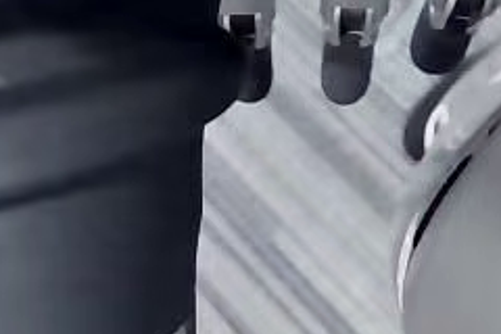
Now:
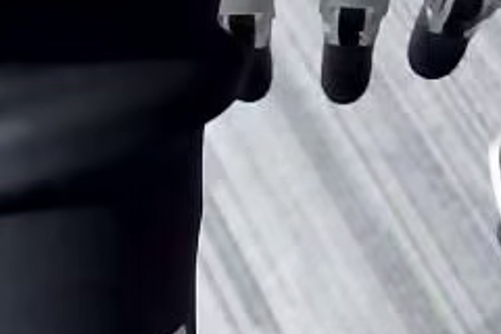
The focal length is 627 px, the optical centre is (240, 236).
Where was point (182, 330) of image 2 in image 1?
on the gripper
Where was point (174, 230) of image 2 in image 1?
on the gripper
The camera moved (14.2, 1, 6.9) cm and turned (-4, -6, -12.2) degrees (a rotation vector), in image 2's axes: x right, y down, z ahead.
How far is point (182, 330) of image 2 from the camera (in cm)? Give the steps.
In image 1: it moves with the camera, so can't triangulate
Estimated depth ≈ 7.1 cm
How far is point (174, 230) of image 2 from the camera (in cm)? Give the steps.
In image 1: it moves with the camera, so can't triangulate
Estimated depth ≈ 6.4 cm
